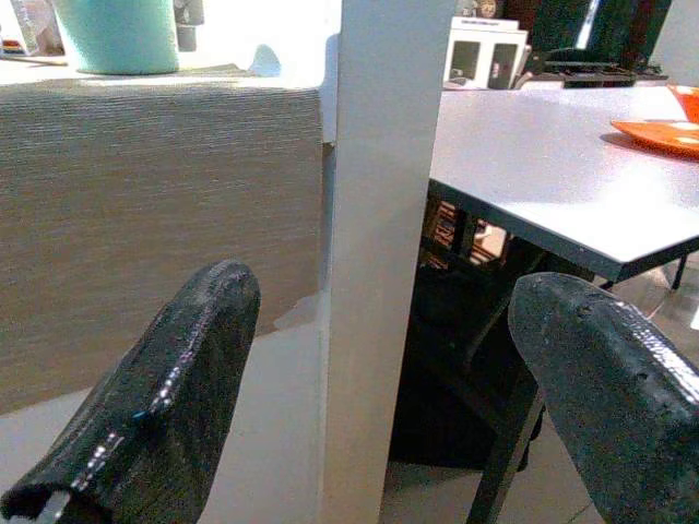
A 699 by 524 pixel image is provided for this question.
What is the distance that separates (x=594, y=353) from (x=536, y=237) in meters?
0.294

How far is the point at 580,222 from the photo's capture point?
0.351m

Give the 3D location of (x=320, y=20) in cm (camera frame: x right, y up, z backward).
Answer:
(-1.9, 15.7, -29.2)

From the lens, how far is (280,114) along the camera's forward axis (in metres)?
0.276

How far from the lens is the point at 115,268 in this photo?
262 mm

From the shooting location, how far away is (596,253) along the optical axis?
0.309 meters

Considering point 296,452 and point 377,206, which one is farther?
point 296,452

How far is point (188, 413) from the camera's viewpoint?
64 mm

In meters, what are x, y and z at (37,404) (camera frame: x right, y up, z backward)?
(-0.198, -0.094, -0.279)

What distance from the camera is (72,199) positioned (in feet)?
0.766

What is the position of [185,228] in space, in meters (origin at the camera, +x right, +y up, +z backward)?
(-0.102, 0.017, -0.274)

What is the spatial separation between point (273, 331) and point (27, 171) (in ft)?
0.658

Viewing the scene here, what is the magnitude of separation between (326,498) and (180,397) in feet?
1.719

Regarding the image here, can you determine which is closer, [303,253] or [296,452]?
[303,253]

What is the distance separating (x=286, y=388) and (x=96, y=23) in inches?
12.51

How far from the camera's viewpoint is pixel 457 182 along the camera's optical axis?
0.406 m

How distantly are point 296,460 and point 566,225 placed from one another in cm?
34.5

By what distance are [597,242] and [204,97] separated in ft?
0.923

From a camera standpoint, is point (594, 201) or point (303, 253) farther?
point (594, 201)

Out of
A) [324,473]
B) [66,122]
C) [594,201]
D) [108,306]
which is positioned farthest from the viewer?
[324,473]

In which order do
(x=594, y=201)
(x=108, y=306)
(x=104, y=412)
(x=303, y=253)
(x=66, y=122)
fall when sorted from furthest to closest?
1. (x=594, y=201)
2. (x=303, y=253)
3. (x=108, y=306)
4. (x=66, y=122)
5. (x=104, y=412)

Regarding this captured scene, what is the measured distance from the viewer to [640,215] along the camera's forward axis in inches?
14.77

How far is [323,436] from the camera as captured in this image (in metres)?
0.455
